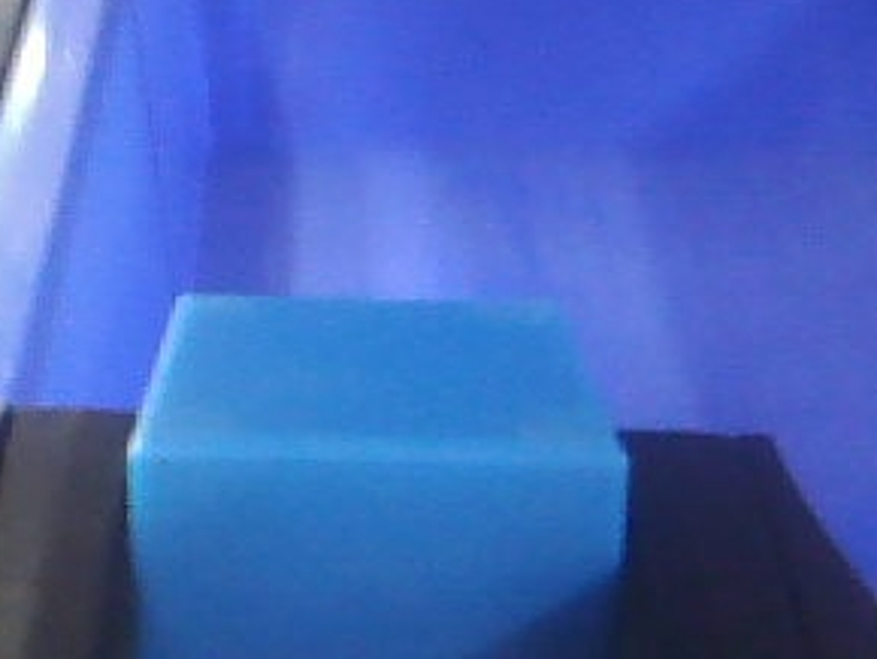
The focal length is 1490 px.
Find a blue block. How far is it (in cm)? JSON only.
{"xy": [376, 587], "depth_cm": 10.2}
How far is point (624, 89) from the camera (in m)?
0.583
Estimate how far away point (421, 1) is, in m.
0.561
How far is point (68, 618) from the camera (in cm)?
9.1
